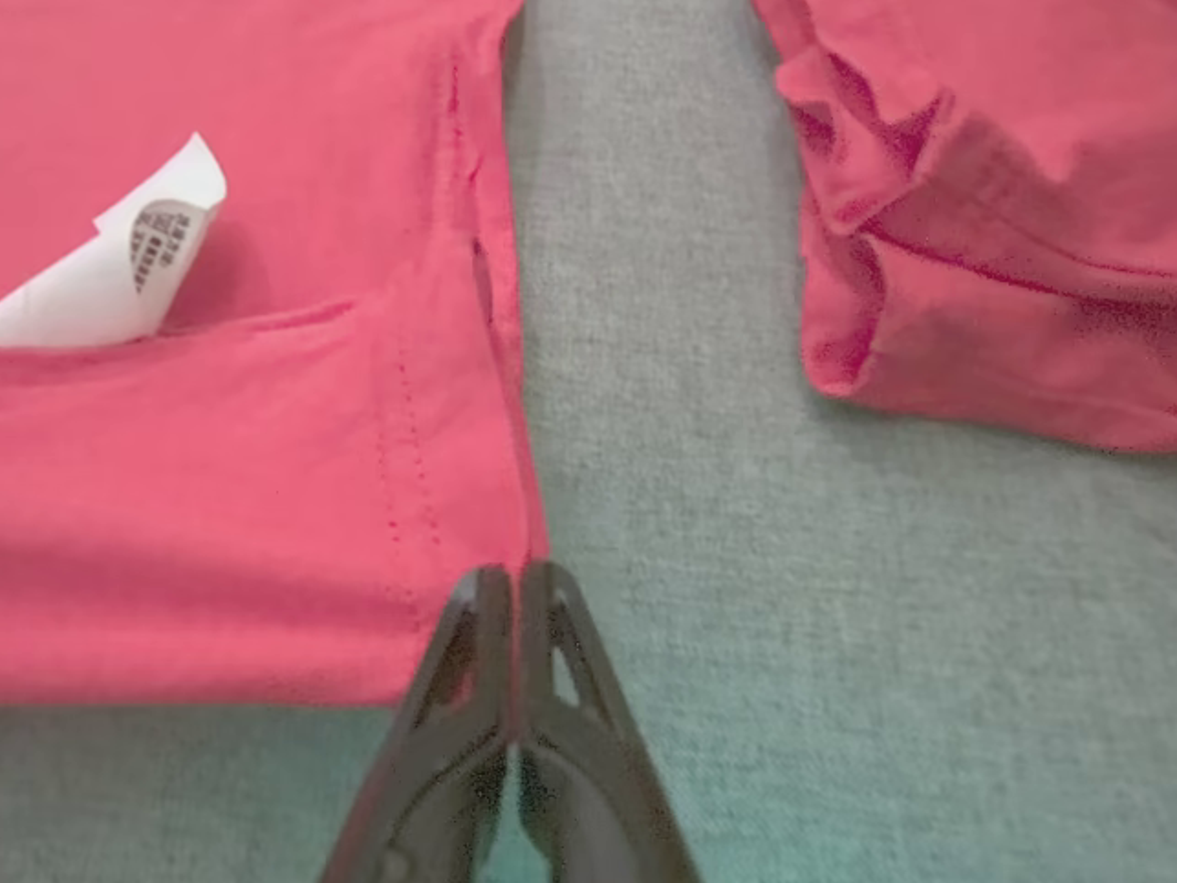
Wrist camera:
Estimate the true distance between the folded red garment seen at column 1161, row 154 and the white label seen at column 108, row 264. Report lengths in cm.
17.5 cm

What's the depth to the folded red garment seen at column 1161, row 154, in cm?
14.9 cm

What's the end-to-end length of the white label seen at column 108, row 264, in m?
0.040 m

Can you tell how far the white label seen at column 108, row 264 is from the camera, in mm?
145 mm

